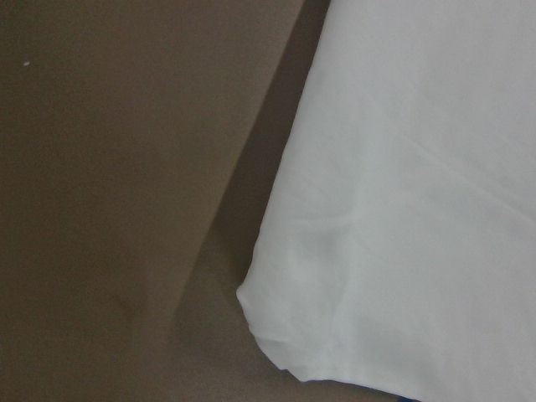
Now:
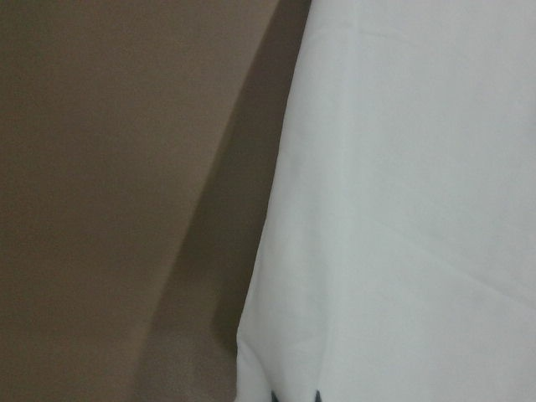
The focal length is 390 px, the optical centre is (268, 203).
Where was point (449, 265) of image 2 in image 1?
[510, 210]
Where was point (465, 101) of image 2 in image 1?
[530, 42]
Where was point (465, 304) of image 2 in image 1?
[524, 249]
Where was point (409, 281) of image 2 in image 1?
[471, 224]
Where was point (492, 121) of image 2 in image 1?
out of view
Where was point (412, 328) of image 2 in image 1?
[473, 270]
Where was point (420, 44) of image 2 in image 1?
out of view
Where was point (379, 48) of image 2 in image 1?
out of view
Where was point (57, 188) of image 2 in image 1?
[138, 123]
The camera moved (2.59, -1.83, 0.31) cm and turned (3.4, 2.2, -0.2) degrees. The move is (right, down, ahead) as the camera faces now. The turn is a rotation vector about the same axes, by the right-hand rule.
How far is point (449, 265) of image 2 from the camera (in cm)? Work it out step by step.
In image 1: (510, 210)
Lens distortion: small
Without the rotation = (510, 210) rotated by (-3.4, -2.2, 0.2) degrees = (490, 234)
Parallax in x = 490 - 449 = 41 px
Pixels from centre = 490 - 268 = 222 px
Depth = (focal length * move right - pixels from centre * move ahead) / parallax = (390 * 2.59 - 222 * 0.31) / 41 = (1010.1 - 68.82) / 41 = 941.28 / 41 = 23.0 cm
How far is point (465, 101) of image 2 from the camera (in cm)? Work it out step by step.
In image 1: (530, 42)
Lens distortion: small
Without the rotation = (530, 42) rotated by (-3.4, -2.2, 0.2) degrees = (504, 73)
Parallax in x = 504 - 465 = 39 px
Pixels from centre = 504 - 268 = 236 px
Depth = (focal length * move right - pixels from centre * move ahead) / parallax = (390 * 2.59 - 236 * 0.31) / 39 = (1010.1 - 73.16) / 39 = 936.94 / 39 = 24.0 cm
